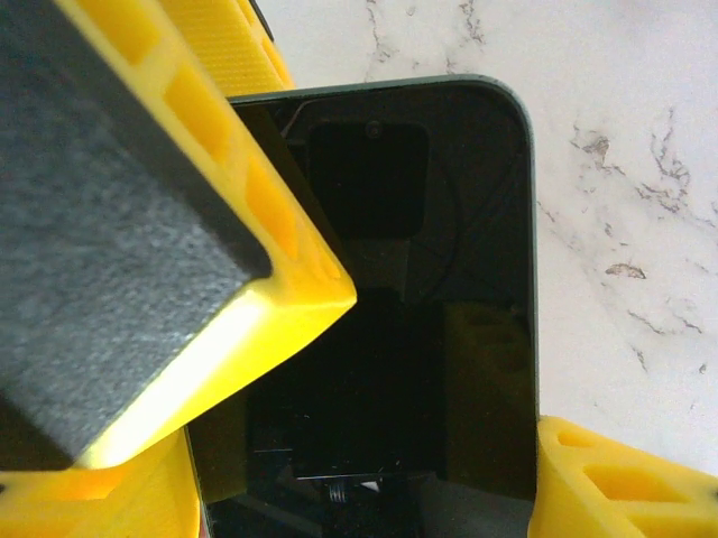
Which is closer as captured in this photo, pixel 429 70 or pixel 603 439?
pixel 603 439

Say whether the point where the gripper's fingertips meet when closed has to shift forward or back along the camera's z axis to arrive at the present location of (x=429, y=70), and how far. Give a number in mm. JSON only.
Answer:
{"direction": "forward", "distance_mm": 51}

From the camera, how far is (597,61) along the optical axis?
0.477 ft

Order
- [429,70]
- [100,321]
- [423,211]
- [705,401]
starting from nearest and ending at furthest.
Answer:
[100,321] → [423,211] → [429,70] → [705,401]

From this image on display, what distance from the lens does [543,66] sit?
5.71 inches

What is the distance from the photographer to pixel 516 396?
86 millimetres

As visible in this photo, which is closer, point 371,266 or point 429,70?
point 371,266

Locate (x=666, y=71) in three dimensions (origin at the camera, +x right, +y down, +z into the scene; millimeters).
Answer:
(103, -68, 146)

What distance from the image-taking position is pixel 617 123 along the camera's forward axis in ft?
0.487

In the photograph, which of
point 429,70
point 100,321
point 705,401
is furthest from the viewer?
point 705,401

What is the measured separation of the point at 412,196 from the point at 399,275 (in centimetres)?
1.4

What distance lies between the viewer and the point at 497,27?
14.3 centimetres

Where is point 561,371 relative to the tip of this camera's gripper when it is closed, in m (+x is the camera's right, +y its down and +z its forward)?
(0.074, 0.000, 0.068)

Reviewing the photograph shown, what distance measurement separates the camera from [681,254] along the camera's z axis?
15.6 cm

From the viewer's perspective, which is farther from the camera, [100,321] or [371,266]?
[371,266]

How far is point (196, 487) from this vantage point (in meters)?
0.088

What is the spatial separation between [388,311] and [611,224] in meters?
0.112

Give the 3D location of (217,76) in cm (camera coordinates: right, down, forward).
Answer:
(-2.7, -3.8, 8.5)

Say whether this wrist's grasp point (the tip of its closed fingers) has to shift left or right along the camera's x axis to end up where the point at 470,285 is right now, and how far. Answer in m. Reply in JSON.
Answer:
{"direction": "right", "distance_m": 0.020}

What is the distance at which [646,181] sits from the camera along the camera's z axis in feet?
0.497

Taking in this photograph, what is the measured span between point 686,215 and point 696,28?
0.201 ft

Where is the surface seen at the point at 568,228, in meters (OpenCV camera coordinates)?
(0.073, -0.016, 0.153)

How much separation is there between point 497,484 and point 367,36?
0.438 feet

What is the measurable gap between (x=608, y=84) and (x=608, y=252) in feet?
0.187

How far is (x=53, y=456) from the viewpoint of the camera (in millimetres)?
47

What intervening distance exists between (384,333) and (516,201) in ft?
0.112

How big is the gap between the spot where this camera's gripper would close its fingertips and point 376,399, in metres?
0.013
